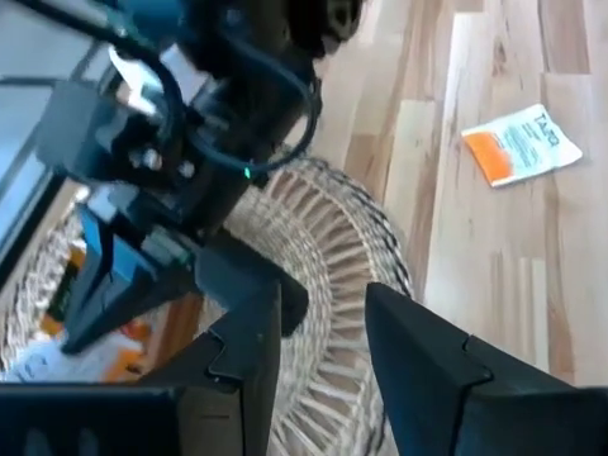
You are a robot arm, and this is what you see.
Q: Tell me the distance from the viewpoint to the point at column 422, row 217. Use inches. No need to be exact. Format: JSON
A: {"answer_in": 14}
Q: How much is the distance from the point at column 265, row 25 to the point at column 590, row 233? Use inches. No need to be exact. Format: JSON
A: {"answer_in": 12}
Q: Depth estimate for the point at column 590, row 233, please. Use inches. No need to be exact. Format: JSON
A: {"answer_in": 13}
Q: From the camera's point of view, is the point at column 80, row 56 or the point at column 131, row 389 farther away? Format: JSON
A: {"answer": "point at column 80, row 56"}
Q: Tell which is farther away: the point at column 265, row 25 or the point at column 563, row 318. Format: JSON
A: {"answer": "point at column 563, row 318"}
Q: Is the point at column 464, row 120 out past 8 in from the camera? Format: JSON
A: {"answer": true}
